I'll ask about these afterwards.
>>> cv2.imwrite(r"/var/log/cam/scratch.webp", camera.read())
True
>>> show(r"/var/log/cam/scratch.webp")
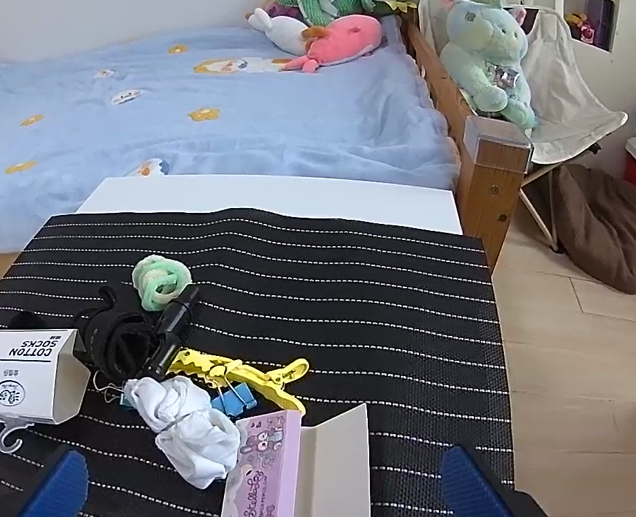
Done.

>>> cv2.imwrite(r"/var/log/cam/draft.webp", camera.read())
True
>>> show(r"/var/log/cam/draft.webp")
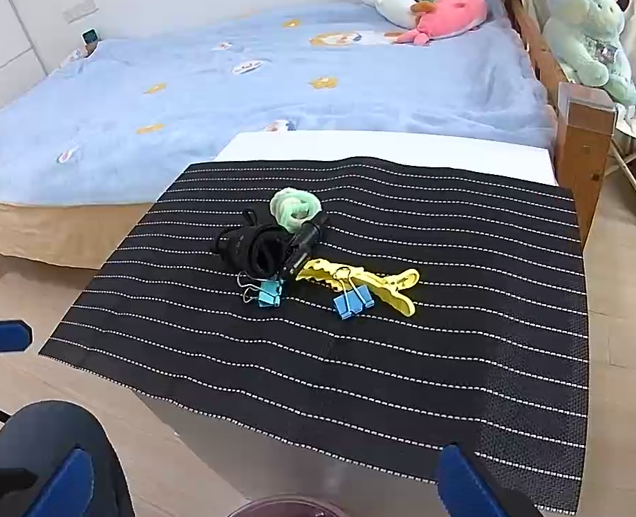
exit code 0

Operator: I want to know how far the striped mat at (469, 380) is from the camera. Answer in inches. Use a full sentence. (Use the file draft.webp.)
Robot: The photo places the striped mat at (469, 380) at a depth of 9.4 in.
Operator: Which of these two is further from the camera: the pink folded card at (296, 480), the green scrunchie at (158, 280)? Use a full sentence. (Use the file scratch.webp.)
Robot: Of the pink folded card at (296, 480) and the green scrunchie at (158, 280), the more distant from the viewpoint is the green scrunchie.
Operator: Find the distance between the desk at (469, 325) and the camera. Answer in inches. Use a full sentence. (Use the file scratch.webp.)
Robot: The distance from the camera to the desk at (469, 325) is 11.2 in.
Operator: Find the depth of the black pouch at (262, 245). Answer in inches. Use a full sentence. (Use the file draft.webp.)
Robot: Relative to the camera, the black pouch at (262, 245) sits at a depth of 11.5 in.
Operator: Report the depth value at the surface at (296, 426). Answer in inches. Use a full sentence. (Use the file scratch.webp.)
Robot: Along the camera's viewing axis, the surface at (296, 426) is 8.0 in out.
